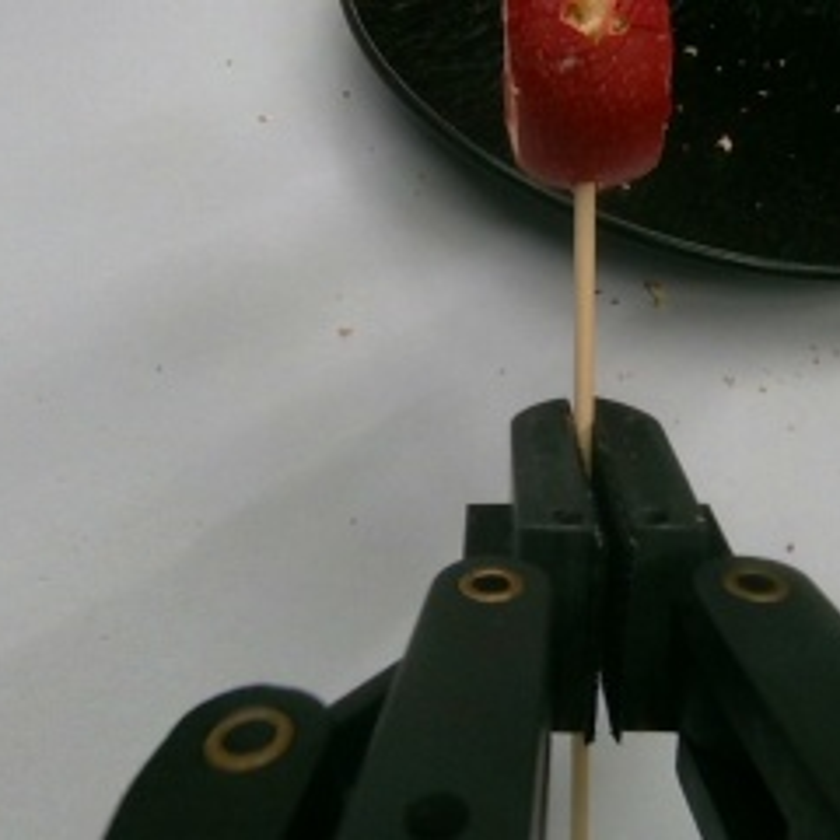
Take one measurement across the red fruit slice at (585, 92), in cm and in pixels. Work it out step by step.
Actual span: about 1.9 cm
Edges: (505, 92), (670, 92)
Span in pixels = 670 - 505 = 165 px
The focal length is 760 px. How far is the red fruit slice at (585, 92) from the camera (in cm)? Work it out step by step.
Distance = focal length * actual span / span in pixels = 760 * 1.9 / 165 = 8.8 cm
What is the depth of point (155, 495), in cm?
13.7
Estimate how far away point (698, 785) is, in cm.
7.2
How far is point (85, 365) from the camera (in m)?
0.149
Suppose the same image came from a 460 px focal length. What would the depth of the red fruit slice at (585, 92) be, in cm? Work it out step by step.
Distance = focal length * actual span / span in pixels = 460 * 1.9 / 165 = 5.3 cm
